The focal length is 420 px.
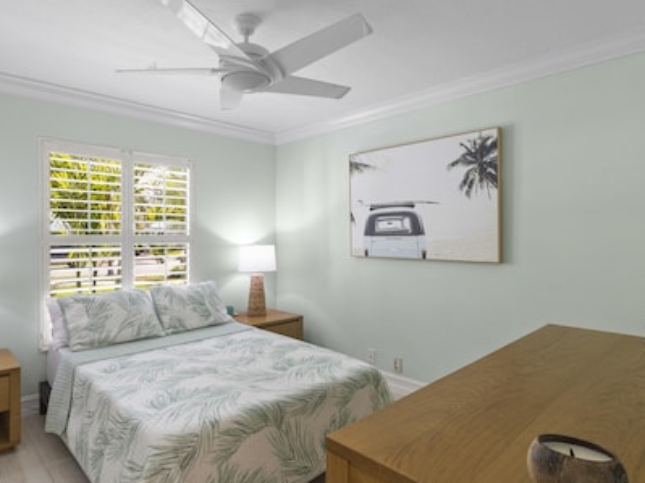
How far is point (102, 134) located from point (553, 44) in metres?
3.20

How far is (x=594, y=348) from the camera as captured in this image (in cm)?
181

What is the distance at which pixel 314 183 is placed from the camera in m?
4.26

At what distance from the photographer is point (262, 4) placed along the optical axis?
202cm

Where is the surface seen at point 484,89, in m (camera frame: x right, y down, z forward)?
(1.10, -1.07, 3.18)

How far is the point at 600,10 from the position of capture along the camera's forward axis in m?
2.35

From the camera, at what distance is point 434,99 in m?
3.40

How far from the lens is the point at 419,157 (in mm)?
3475

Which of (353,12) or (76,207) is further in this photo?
(76,207)

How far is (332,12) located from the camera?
2133 mm

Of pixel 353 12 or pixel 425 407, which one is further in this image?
pixel 353 12

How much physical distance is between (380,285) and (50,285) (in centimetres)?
268

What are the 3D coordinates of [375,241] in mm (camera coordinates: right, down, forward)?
(425, 1, 3740)

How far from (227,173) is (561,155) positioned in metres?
2.76

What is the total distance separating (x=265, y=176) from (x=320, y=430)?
2.94 m

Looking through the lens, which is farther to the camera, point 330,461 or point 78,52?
point 78,52

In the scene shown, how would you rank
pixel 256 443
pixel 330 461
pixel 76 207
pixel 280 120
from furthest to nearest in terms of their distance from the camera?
pixel 280 120
pixel 76 207
pixel 256 443
pixel 330 461

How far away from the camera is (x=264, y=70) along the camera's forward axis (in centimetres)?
204

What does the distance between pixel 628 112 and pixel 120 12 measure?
286 cm

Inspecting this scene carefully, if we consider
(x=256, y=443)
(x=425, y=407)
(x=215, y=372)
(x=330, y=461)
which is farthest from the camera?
(x=215, y=372)

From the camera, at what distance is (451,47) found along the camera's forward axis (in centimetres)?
267

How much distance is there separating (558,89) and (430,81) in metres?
0.79

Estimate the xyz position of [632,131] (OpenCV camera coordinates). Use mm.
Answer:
(1740, -628, 2701)
